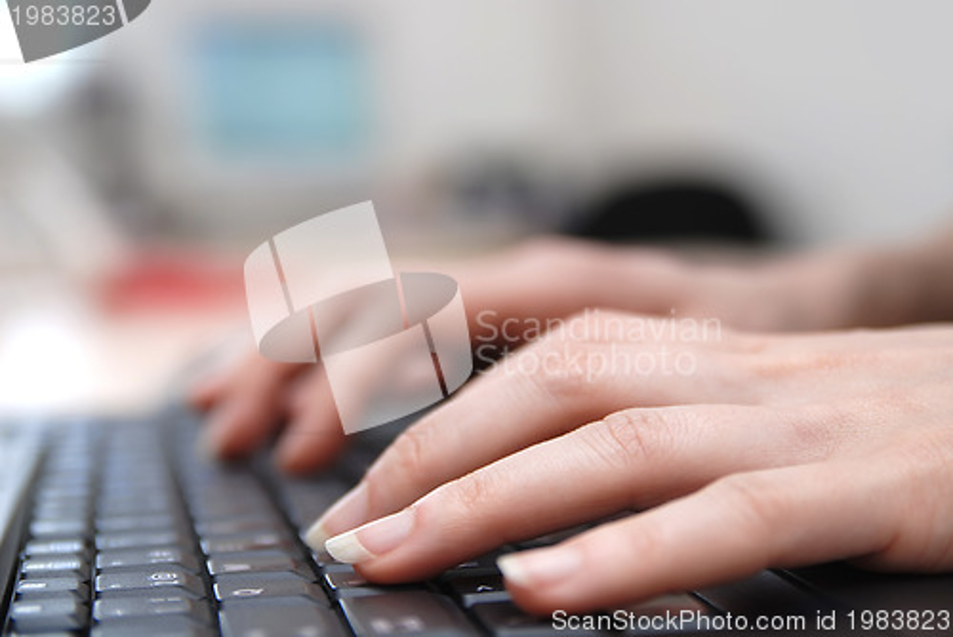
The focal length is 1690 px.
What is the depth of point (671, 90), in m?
4.400
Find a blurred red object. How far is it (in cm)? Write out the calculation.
Position in the image: (174, 285)
Edge pixels: (100, 288), (243, 281)
Apparent size = √((243 - 100)² + (288 - 281)²) = 143 px
Real size ≈ 18.6 cm
Distance = focal length × real size / apparent size = 1690 × 18.6 / 143 = 219.8 cm
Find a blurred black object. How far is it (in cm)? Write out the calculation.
Position in the image: (673, 214)
Edge pixels: (574, 216), (765, 216)
Apparent size = 765 - 574 = 191 px
Real size ≈ 38.8 cm
Distance = focal length × real size / apparent size = 1690 × 38.8 / 191 = 343.3 cm
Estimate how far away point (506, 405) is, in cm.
100.3
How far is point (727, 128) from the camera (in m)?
4.144
